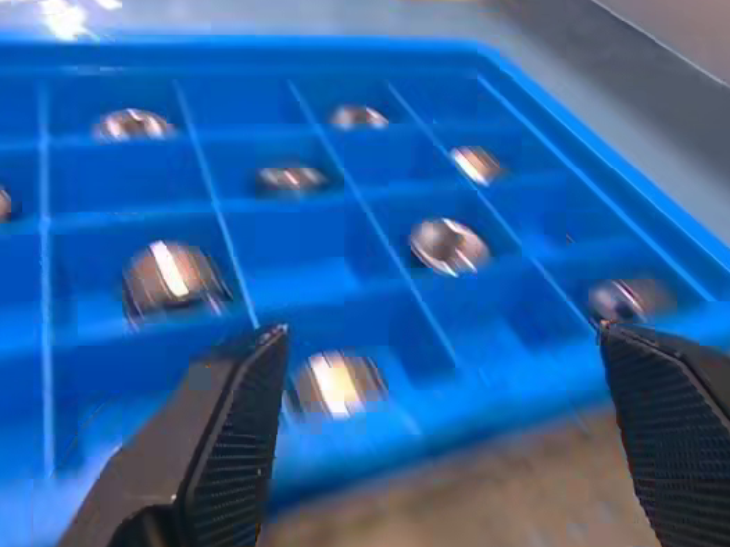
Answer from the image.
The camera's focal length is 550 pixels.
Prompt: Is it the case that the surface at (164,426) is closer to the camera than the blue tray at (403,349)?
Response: yes

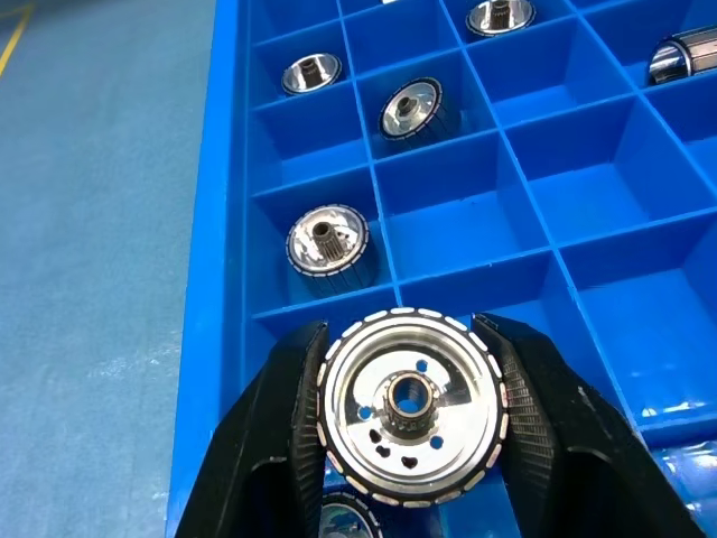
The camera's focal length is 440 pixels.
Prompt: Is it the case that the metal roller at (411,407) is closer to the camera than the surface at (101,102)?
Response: yes

